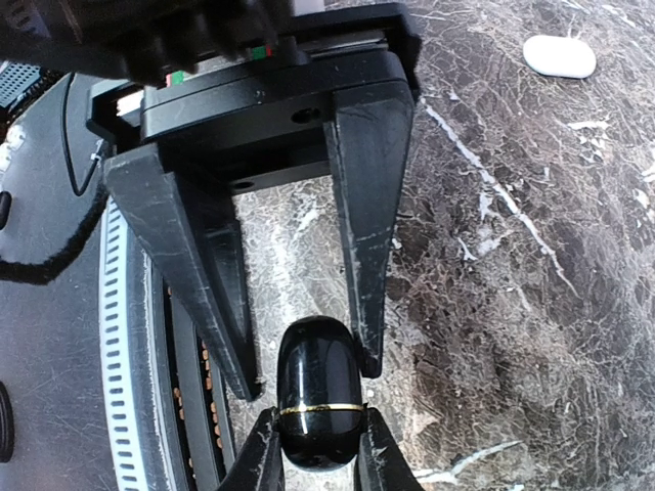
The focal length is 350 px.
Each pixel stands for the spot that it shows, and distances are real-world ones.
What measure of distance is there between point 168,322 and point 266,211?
0.386ft

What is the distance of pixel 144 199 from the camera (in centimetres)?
8.1

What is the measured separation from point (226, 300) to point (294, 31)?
0.076 meters

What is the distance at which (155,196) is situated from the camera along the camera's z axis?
0.266ft

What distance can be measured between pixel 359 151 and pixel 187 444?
0.246 metres

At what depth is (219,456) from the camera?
0.212 m

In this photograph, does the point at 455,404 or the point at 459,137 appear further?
the point at 459,137

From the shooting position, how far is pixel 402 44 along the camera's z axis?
0.272 feet

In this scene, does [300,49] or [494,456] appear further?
[494,456]

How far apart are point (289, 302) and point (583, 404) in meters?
0.205

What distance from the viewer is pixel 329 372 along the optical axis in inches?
3.24

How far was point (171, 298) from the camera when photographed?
0.852ft

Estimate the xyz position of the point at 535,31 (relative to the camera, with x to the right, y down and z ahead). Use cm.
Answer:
(20.7, -20.4, 24.5)

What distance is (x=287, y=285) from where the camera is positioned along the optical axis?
0.773 feet

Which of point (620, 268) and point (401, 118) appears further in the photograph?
point (620, 268)

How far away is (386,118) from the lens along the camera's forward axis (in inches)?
3.01

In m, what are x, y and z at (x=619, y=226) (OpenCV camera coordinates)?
(0.208, -0.014, 0.179)
